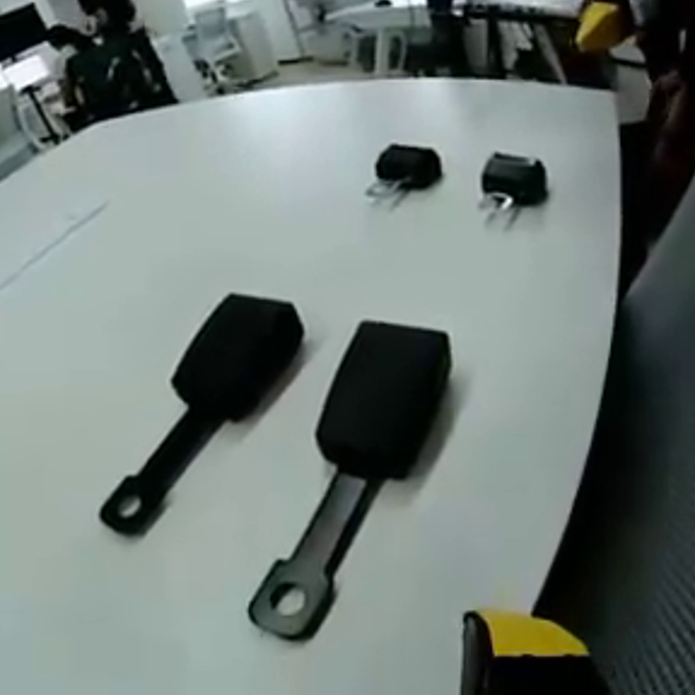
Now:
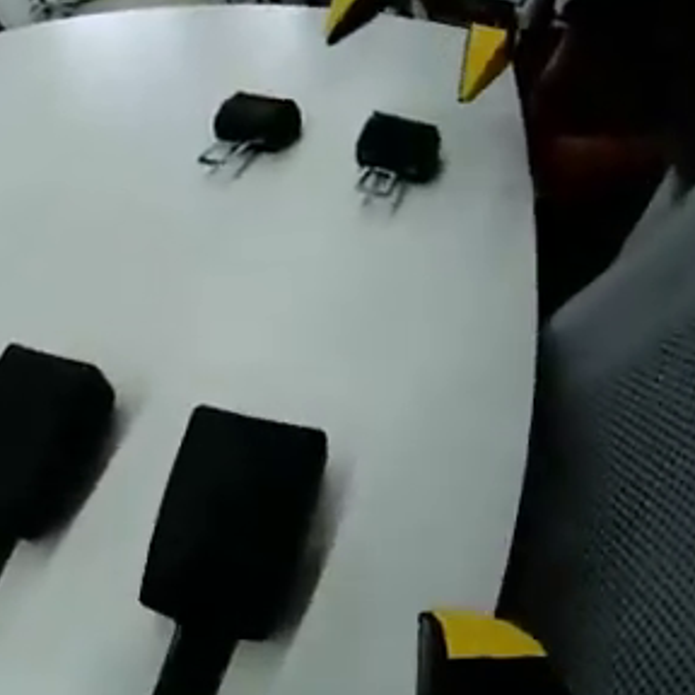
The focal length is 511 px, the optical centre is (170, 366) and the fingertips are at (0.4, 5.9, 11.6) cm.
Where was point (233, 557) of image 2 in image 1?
[383, 407]
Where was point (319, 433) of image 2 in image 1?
[444, 334]
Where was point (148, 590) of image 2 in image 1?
[322, 429]
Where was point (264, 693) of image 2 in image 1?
[400, 525]
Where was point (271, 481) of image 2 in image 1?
[411, 361]
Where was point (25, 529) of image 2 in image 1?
[231, 413]
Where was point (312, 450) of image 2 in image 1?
[440, 348]
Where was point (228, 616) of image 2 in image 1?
[378, 460]
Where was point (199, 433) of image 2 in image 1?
[362, 336]
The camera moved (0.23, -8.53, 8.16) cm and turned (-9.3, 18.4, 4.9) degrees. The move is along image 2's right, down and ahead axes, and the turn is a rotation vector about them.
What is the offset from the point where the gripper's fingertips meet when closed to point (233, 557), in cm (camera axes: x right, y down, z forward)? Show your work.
Same point in image 1: (383, 407)
Lens distortion: large, but it mostly cancels out here
Corrected for the turn = (383, 407) rotated by (9.3, -18.4, -4.9) degrees = (207, 313)
Shift in y = 313 - 557 = -244 px
Pixels from centre = 313 - 366 = -53 px
Depth = (focal length × move down - pixels from centre × move ahead) / shift = (511 × (-8.53) - (-53) × 8.16) / (-244) = (-4358.83 - (-432.48)) / (-244) = -3926.35 / (-244) = 16.1 cm
Right of the camera ≈ 2.1 cm
Down from the camera ≈ 6.4 cm
Offset = (right, down, depth) - fingertips = (2.1, 6.4, 16.1) - (0.4, 5.9, 11.6) = (1.7, 0.5, 4.5) cm
Between the fingers? no
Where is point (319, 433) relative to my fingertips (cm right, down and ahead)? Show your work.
Same point in image 1: (444, 334)
Lens distortion: large, but it mostly cancels out here
Corrected for the turn = (444, 334) rotated by (9.3, -18.4, -4.9) degrees = (256, 242)
Shift in y = 242 - 433 = -191 px
Pixels from centre = 242 - 366 = -124 px
Depth = (focal length × move down - pixels from centre × move ahead) / shift = (511 × (-8.53) - (-124) × 8.16) / (-191) = (-4358.83 - (-1011.84)) / (-191) = -3346.99 / (-191) = 17.5 cm
Right of the camera ≈ 5.3 cm
Down from the camera ≈ 2.3 cm
Offset = (right, down, depth) - fingertips = (5.3, 2.3, 17.5) - (0.4, 5.9, 11.6) = (4.9, -3.6, 5.9) cm
Between the fingers? no
